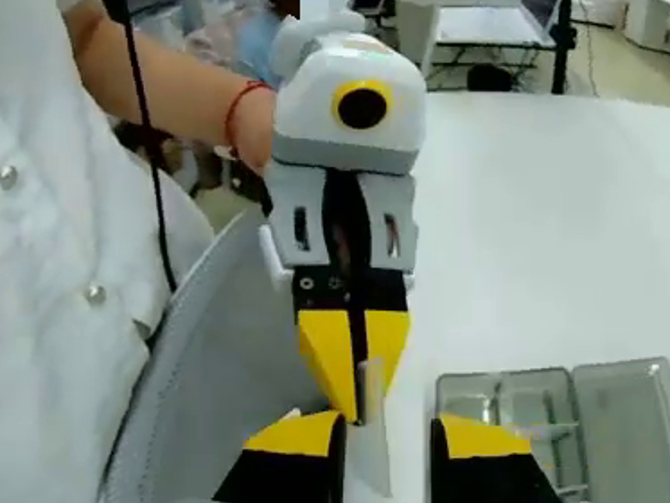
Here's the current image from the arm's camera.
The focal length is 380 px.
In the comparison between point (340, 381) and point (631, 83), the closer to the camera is point (340, 381).
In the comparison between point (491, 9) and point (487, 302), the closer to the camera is point (487, 302).
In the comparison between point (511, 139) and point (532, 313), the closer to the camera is point (532, 313).
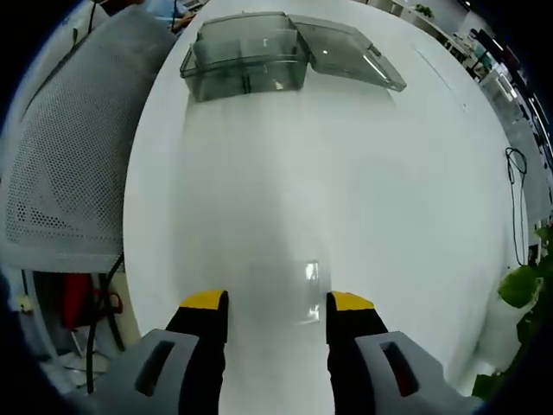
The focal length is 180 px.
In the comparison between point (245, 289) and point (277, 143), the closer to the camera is point (245, 289).
